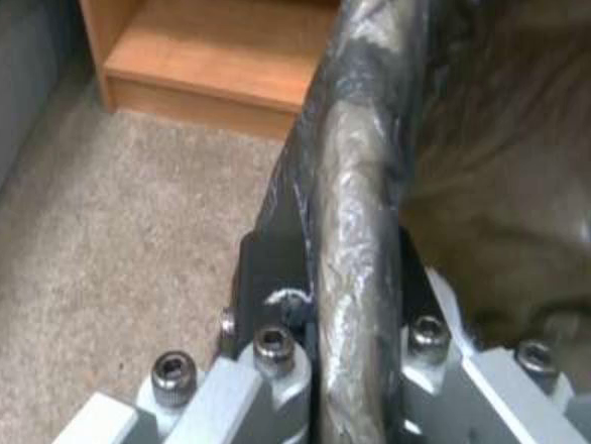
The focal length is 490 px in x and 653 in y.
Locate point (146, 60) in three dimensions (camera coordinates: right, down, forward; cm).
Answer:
(-21.6, -17.6, 69.4)

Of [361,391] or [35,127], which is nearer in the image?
[361,391]

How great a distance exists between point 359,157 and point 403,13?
34 mm

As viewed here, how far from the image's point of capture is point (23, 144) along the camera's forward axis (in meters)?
0.677

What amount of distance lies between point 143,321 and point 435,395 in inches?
20.29

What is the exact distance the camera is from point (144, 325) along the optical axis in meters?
0.559

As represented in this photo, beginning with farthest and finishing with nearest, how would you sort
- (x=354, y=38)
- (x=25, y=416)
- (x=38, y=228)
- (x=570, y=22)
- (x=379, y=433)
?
(x=38, y=228) > (x=25, y=416) > (x=570, y=22) > (x=354, y=38) > (x=379, y=433)

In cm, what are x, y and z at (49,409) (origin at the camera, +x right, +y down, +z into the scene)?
(-26.3, 15.1, 50.2)

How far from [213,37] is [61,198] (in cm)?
28.1

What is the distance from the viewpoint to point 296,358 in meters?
0.096

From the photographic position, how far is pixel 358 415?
9.2 centimetres

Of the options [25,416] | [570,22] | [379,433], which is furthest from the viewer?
[25,416]

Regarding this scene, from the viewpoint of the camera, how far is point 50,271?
58.2cm

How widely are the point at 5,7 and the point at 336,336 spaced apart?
0.649 metres

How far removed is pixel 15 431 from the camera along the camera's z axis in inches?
19.18

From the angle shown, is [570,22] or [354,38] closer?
[354,38]

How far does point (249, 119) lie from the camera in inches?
27.48

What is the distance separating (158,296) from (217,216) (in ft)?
0.376

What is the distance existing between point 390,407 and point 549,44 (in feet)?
0.476

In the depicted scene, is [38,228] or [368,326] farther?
[38,228]

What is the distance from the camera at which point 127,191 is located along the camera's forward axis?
0.655 m

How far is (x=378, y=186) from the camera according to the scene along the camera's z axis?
105 mm

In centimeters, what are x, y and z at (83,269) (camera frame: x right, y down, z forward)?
(-26.4, 4.5, 58.8)
